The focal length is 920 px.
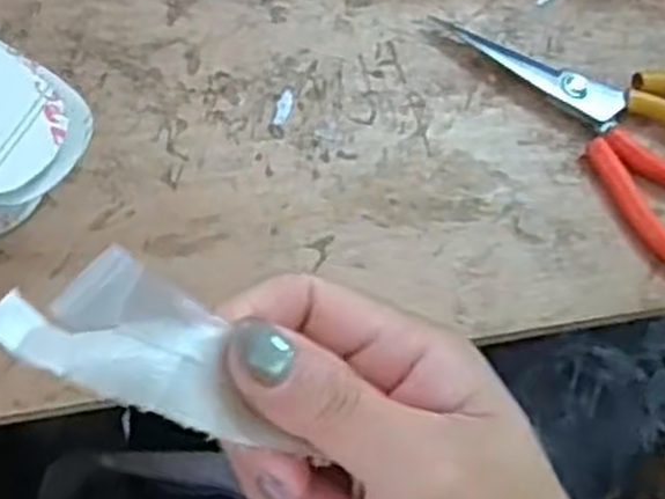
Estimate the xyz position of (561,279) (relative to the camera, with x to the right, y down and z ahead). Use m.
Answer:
(0.097, 0.012, 0.413)

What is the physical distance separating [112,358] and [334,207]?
20.2cm

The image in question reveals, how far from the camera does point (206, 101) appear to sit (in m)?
0.419

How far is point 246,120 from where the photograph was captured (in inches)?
16.46

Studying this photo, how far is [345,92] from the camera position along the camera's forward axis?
43.4 cm

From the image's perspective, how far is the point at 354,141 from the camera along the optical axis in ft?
1.392

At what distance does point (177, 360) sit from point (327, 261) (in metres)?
0.179

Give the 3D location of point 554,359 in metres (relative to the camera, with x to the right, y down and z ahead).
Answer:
(0.249, 0.124, 1.105)

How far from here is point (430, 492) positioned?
0.233m

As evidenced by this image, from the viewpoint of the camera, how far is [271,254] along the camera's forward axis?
0.395 meters

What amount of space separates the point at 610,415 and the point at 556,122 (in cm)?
72.1

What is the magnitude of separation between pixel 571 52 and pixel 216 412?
0.308 meters

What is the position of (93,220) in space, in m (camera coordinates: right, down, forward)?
(-0.103, -0.012, 0.386)

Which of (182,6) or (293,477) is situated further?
(182,6)

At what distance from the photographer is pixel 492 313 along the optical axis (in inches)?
15.71

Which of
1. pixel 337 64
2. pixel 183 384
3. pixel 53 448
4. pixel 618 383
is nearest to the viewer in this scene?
pixel 183 384

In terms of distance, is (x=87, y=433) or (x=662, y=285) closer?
(x=662, y=285)

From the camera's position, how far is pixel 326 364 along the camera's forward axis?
23.7cm

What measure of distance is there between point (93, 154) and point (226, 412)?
20.2 cm

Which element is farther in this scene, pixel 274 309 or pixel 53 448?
pixel 53 448

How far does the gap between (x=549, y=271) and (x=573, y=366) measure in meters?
0.729

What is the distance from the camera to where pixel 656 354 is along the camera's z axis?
1184mm

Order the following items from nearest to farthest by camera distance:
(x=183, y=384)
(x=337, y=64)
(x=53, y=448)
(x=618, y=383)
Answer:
(x=183, y=384) → (x=337, y=64) → (x=53, y=448) → (x=618, y=383)
